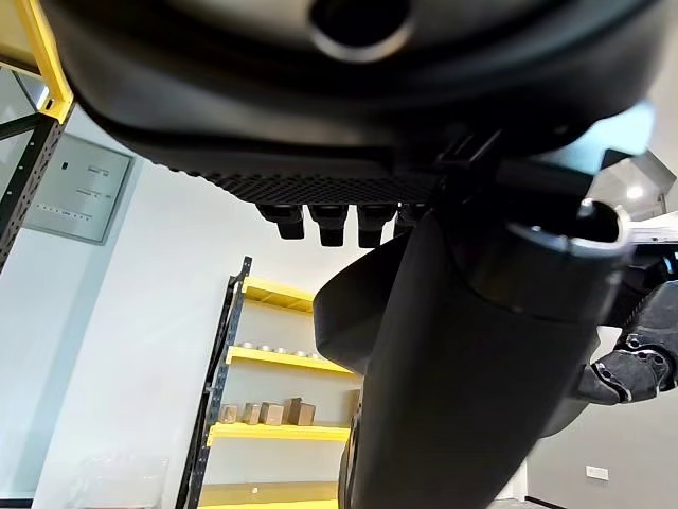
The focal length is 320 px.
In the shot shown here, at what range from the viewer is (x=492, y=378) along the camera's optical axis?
6.8 centimetres

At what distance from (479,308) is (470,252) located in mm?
11

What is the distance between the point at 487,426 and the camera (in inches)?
2.92

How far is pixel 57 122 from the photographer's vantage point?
25.12 inches

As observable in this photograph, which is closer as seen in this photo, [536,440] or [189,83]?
[189,83]

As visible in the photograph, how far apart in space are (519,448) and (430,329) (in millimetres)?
39

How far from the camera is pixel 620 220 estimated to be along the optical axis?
6.2 centimetres

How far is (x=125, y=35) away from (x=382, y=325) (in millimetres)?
77

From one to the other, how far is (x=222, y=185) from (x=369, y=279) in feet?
0.238

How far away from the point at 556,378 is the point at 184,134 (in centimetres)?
8.7

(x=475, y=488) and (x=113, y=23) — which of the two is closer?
(x=113, y=23)

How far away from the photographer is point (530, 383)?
0.069 meters

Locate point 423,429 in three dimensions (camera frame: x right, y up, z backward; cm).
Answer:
(1.7, -3.8, -7.7)

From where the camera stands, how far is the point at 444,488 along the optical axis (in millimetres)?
85

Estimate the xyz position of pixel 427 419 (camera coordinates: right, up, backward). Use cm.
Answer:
(1.8, -3.5, -7.6)

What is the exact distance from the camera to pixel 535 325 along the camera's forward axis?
0.064 meters

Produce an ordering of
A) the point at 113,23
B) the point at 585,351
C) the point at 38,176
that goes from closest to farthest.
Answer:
1. the point at 113,23
2. the point at 585,351
3. the point at 38,176

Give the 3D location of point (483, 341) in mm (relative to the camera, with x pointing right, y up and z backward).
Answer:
(27, -15, -66)

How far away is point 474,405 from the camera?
0.235 feet

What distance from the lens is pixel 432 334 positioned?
0.225 ft

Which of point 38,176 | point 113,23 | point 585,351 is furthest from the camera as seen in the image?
point 38,176

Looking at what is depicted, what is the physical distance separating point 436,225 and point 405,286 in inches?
0.68

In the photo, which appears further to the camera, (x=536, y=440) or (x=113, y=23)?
(x=536, y=440)
